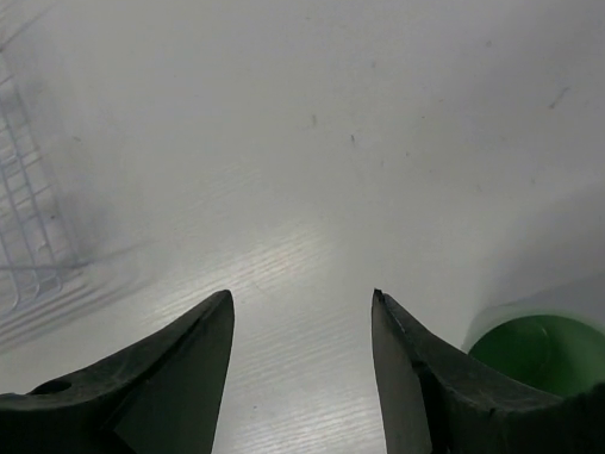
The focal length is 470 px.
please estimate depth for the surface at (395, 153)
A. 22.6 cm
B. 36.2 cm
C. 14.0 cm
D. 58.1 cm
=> B. 36.2 cm
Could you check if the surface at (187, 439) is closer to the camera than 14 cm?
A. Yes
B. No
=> A. Yes
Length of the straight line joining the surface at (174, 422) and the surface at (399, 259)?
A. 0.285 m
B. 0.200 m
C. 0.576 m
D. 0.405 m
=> A. 0.285 m
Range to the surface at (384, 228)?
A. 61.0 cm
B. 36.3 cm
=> B. 36.3 cm
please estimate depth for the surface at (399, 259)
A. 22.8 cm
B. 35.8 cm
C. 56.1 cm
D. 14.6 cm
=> B. 35.8 cm
